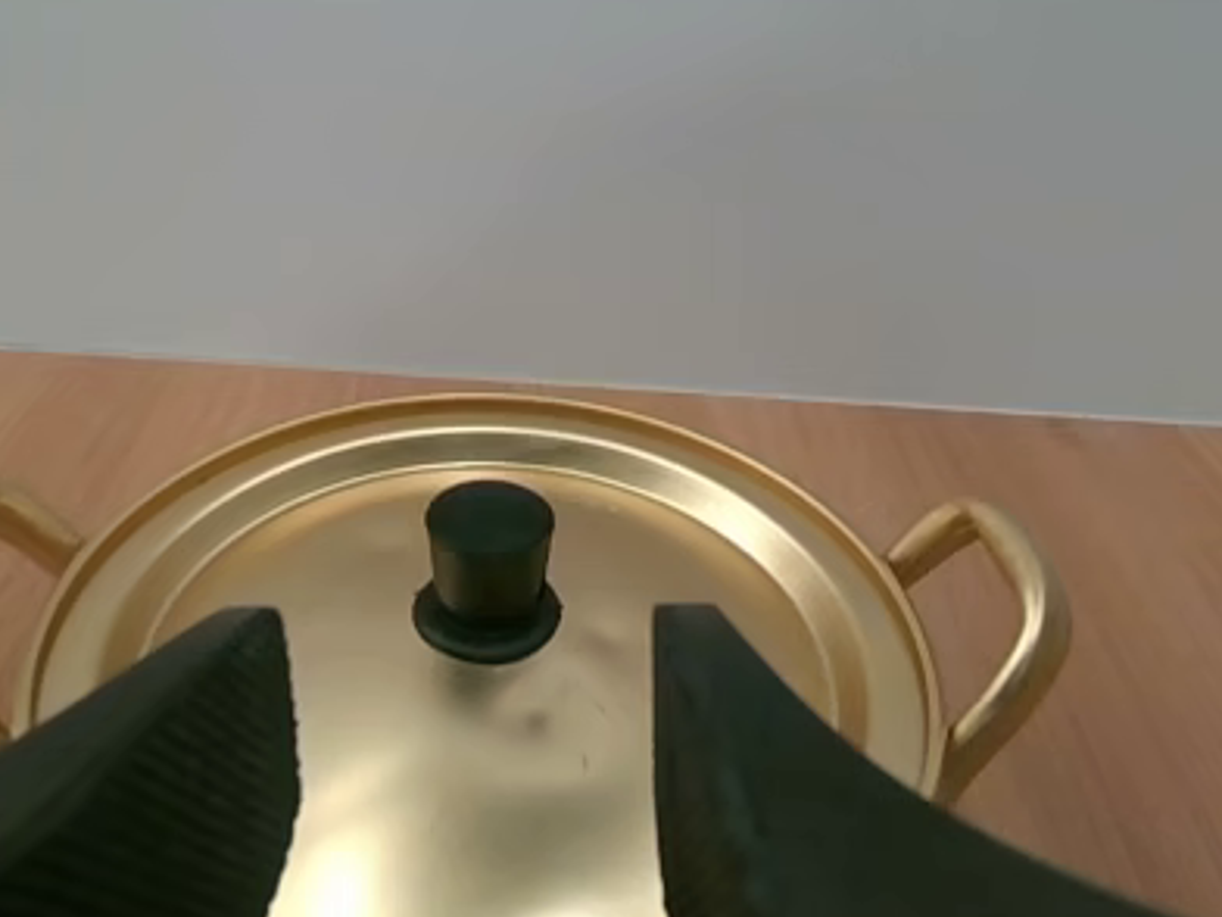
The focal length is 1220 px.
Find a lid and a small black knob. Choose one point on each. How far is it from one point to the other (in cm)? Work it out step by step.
Lid: at (459, 796), depth ~ 18.8 cm
Small black knob: at (487, 609), depth ~ 22.0 cm
Gap across the image ~ 2.2 cm
Depth gap = 22.0 - 18.8 = 3.2 cm
Total distance = sqrt(gap across the image**2 + depth gap**2) = sqrt(2.2**2 + 3.2**2) = 3.9 cm
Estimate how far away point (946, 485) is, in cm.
41.2
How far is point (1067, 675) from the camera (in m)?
0.334
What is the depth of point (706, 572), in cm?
25.5
